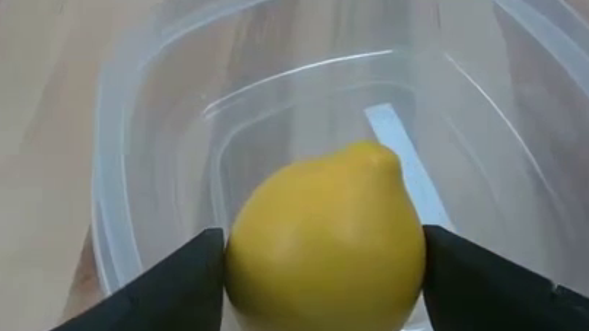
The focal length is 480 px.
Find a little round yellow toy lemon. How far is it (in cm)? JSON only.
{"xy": [325, 245], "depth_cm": 8.9}
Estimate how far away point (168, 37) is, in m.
0.177
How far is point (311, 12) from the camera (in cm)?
22.8
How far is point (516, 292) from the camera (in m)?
0.071
